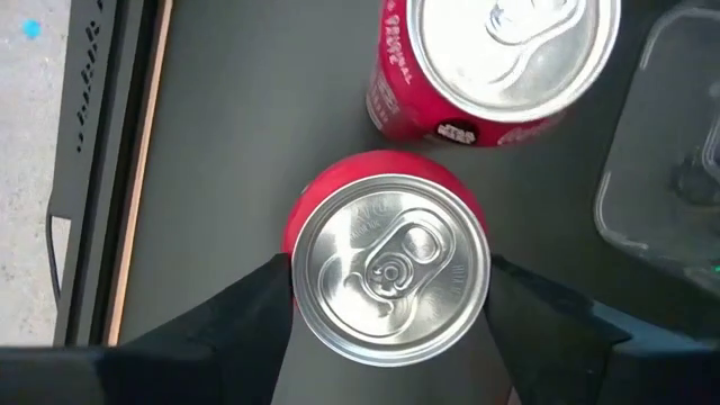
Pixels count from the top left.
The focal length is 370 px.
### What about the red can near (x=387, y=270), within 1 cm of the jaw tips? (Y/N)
N

